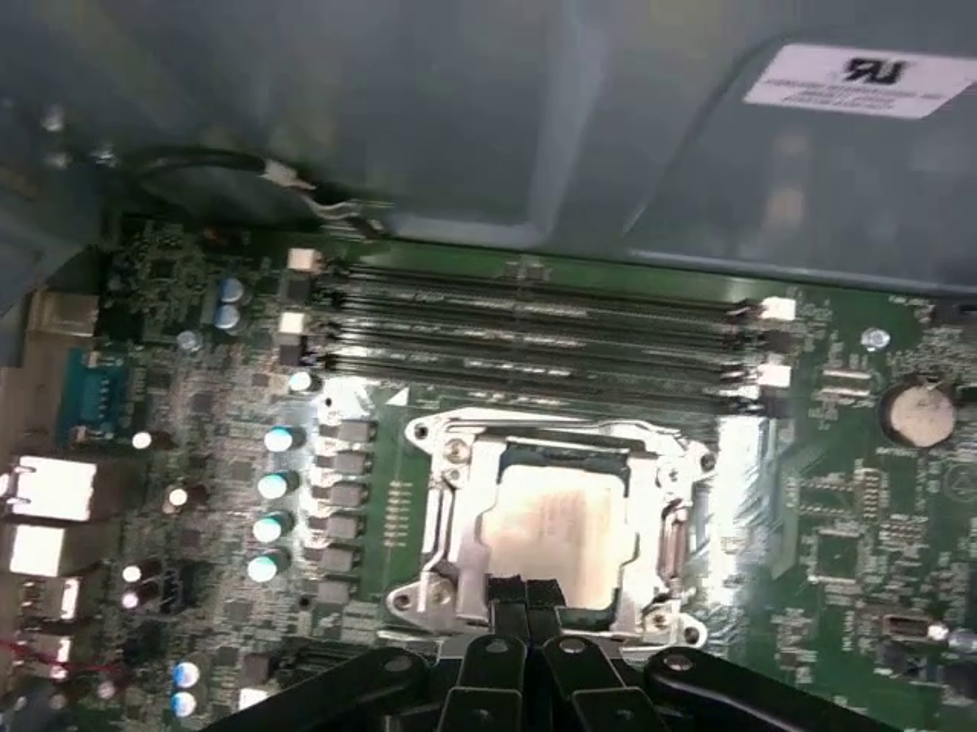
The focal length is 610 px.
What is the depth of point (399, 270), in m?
0.206
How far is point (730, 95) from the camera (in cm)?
10.2
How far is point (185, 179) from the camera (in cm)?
16.6
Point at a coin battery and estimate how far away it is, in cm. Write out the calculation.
Position in the image: (919, 409)
Edge pixels: (883, 416), (956, 416)
Span in the image = 956 - 883 = 73 px
Actual span: about 2.3 cm
Depth = focal length * actual span / span in the image = 610 * 2.3 / 73 = 19.2 cm
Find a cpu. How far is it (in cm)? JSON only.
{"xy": [557, 517], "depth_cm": 19.4}
